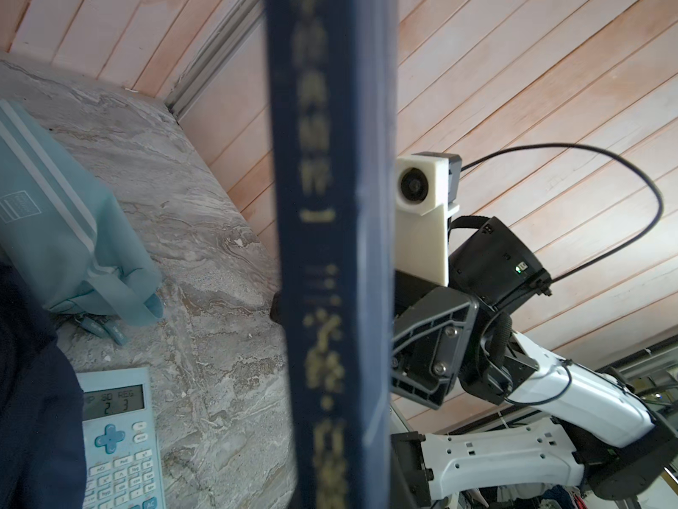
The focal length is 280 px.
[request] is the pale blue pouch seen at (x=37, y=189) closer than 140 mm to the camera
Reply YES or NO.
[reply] NO
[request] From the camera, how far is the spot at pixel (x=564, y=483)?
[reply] 345 mm
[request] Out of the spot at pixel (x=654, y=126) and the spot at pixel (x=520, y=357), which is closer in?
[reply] the spot at pixel (x=520, y=357)
